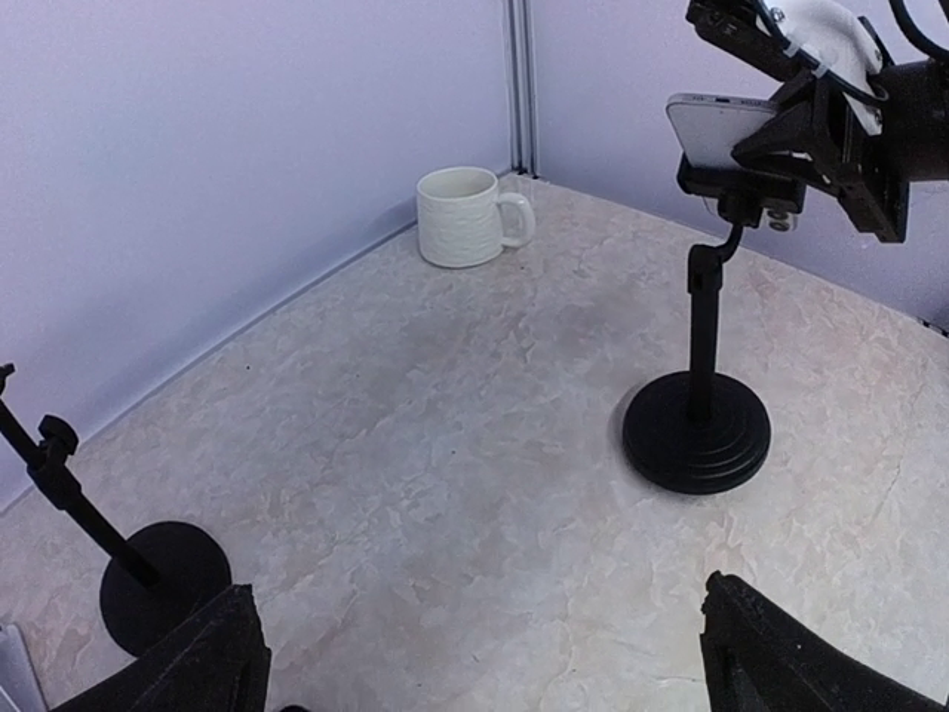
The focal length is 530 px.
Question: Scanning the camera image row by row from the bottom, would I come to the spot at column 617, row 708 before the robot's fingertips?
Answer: yes

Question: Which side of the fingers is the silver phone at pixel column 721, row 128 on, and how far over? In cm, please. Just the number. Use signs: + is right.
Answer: 13

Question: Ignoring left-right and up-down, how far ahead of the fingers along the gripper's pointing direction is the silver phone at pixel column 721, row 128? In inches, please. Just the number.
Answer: 8

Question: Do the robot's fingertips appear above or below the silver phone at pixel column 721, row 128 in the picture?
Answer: below

